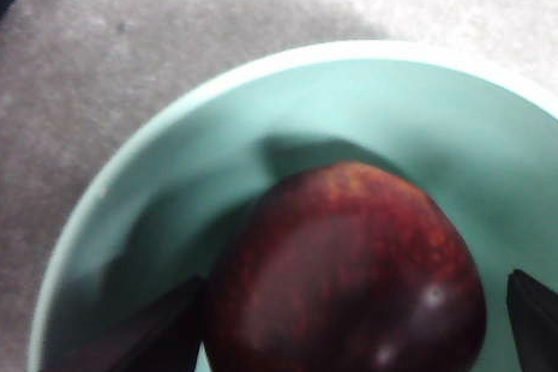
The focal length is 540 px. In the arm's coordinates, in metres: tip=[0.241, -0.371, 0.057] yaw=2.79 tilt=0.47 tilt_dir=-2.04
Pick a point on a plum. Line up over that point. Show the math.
Plum: pixel (345, 306)
Going straight down, the gripper lands at: (363, 288)
Error right in the picture ≈ -0.004 m
Error up in the picture ≈ 0.001 m
Picture right, in the arm's axes = (cos(yaw), sin(yaw)) = (cos(2.79), sin(2.79)) = (-0.939, 0.344)
Picture up, in the arm's axes = (-sin(yaw), cos(yaw)) = (-0.344, -0.939)
Move = error right × picture right + error up × picture up = -0.004 × (-0.939, 0.344) + 0.001 × (-0.344, -0.939) = (0.003, -0.002) m
New position = tip + move = (0.241, -0.371) + (0.003, -0.002) = (0.244, -0.373) m
Distance to move = √(0.003² + (-0.002)²) = 0.004 m
Lined up before moving (within 0.02 m)? 0.004 < 0.02, so yes
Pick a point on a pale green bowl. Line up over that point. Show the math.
Pale green bowl: pixel (363, 52)
Going straight down, the gripper lands at: (363, 288)
Error right in the picture ≈ -0.001 m
Error up in the picture ≈ 0.046 m
Picture right, in the arm's axes = (cos(yaw), sin(yaw)) = (cos(2.79), sin(2.79)) = (-0.939, 0.344)
Picture up, in the arm's axes = (-sin(yaw), cos(yaw)) = (-0.344, -0.939)
Move = error right × picture right + error up × picture up = -0.001 × (-0.939, 0.344) + 0.046 × (-0.344, -0.939) = (-0.015, -0.044) m
New position = tip + move = (0.241, -0.371) + (-0.015, -0.044) = (0.226, -0.415) m
Distance to move = √((-0.015)² + (-0.044)²) = 0.046 m
Lined up before moving (within 0.02 m)? 0.046 ≥ 0.02, so no
